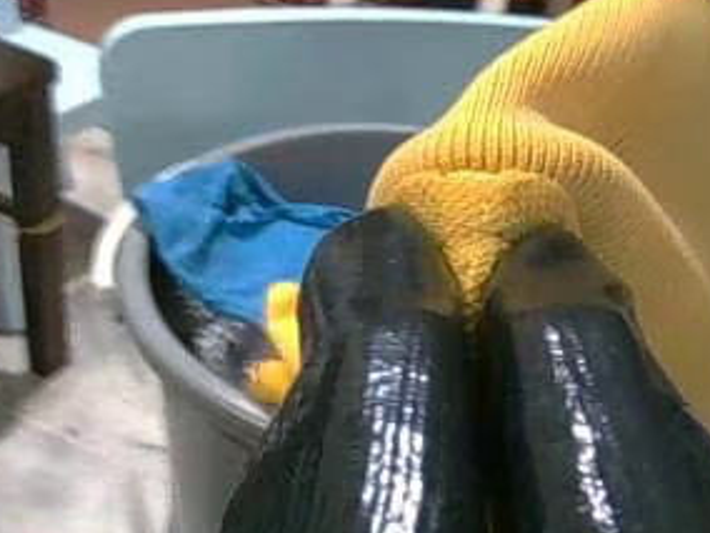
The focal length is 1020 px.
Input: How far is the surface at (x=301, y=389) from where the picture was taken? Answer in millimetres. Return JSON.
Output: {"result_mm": 75}
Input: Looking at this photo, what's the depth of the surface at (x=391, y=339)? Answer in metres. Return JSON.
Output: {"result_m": 0.073}
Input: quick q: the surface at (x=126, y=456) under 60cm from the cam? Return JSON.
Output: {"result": false}
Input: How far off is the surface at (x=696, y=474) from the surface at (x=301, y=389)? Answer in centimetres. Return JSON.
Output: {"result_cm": 2.8}
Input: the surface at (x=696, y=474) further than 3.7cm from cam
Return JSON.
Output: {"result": true}
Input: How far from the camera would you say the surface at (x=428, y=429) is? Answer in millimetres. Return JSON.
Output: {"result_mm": 67}
